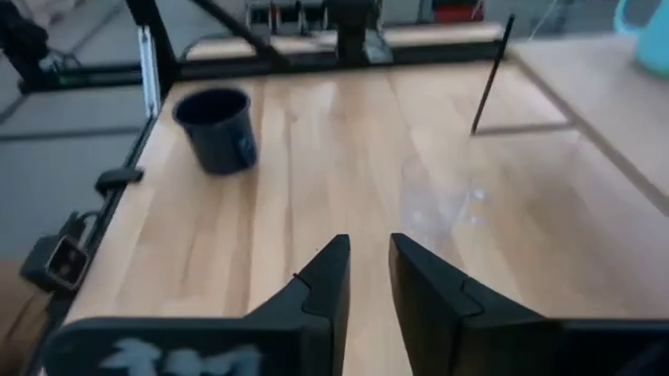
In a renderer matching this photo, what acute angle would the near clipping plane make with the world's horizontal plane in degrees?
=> 43°
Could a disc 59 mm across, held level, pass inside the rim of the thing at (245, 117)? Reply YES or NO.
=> YES
